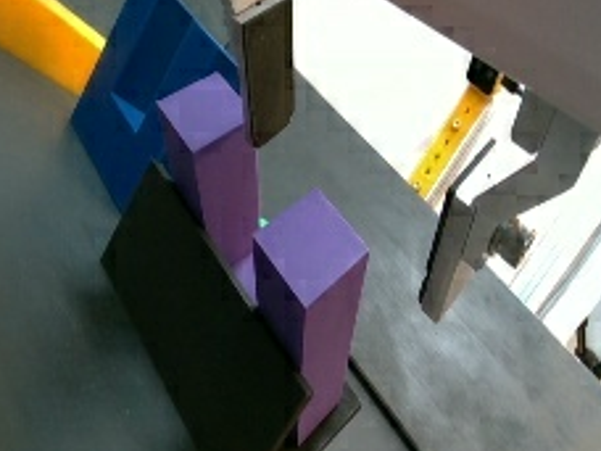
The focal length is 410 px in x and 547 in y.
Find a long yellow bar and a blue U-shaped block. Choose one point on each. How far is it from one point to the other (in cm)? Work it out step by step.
Long yellow bar: pixel (25, 19), depth: about 29.3 cm
Blue U-shaped block: pixel (156, 48), depth: about 28.4 cm
Difference in the image plane: about 10.0 cm
Depth difference = 29.3 - 28.4 = 0.9 cm
Straight-line distance = sqrt(difference in the image plane^2 + depth difference^2) = sqrt(10.0^2 + 0.9^2) = 10.0 cm
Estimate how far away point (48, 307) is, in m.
0.16
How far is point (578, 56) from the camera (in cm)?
6.5
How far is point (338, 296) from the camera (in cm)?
14.7
